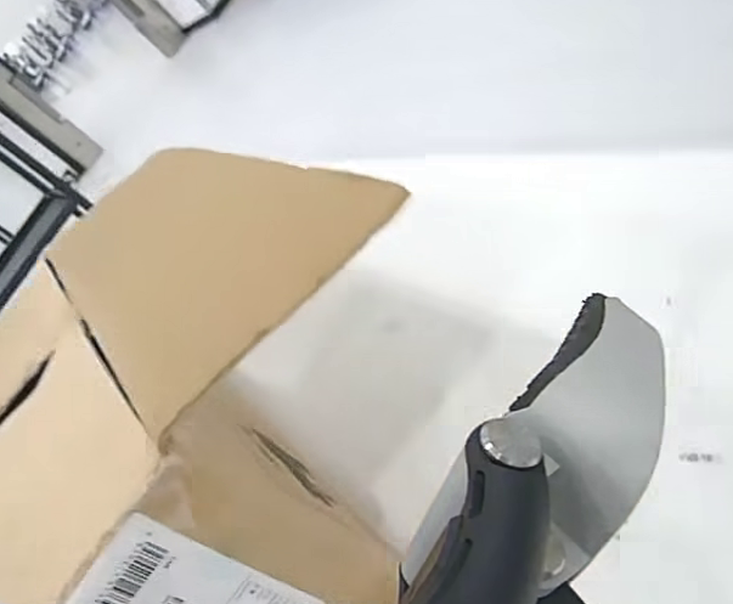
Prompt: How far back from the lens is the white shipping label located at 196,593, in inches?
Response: 7.6 in

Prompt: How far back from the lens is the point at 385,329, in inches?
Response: 15.6 in

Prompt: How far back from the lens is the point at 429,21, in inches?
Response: 85.7 in

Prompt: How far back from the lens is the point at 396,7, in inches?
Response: 95.3 in

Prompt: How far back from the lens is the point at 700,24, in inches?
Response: 52.9 in

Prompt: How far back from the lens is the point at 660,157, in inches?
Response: 13.2 in

